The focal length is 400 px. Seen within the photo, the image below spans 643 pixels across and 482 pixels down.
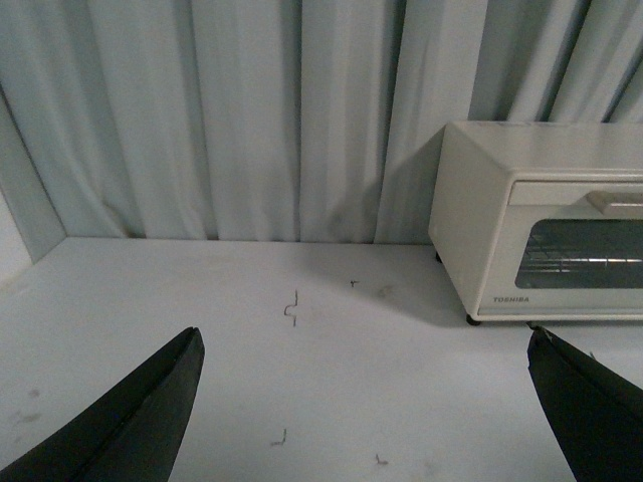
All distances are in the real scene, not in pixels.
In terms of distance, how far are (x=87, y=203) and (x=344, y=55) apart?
0.417 meters

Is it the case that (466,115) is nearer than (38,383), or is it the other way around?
(38,383)

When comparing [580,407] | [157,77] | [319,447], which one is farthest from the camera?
[157,77]

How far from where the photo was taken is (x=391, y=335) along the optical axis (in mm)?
469

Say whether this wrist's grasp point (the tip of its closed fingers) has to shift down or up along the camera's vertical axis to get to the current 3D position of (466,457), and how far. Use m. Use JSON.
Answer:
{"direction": "down", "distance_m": 0.158}

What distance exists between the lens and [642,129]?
0.509 m

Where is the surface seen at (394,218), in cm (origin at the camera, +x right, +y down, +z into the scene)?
(10.8, -4.2, 59.5)

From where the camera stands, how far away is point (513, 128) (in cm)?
49.6

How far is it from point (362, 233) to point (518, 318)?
25.2 cm

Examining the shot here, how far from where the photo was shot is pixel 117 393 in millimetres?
74

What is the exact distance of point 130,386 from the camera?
0.076m

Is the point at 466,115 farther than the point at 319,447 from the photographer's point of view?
Yes

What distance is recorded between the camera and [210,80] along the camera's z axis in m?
0.486

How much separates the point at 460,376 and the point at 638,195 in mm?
240

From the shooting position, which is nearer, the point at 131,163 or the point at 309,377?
the point at 309,377

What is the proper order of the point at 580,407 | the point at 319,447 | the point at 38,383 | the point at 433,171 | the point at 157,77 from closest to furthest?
the point at 580,407
the point at 319,447
the point at 38,383
the point at 157,77
the point at 433,171

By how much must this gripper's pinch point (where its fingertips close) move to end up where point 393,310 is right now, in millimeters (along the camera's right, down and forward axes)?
(82, 60, 406)

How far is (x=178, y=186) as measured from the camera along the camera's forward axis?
1.856 feet

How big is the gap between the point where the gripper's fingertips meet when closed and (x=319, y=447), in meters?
0.288

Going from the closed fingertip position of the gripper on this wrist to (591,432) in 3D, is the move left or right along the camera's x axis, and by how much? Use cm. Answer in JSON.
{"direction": "right", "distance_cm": 4.4}

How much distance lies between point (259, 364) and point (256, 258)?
21.6 centimetres

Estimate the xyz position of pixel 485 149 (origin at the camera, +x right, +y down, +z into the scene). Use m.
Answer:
(0.172, -0.102, 0.418)

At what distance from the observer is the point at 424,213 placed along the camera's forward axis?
592 mm

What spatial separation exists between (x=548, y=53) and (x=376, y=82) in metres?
0.207

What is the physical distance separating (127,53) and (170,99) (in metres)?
0.066

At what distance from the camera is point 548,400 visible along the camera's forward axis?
0.298 feet

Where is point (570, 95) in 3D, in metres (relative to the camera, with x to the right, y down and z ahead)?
(0.320, -0.194, 0.510)
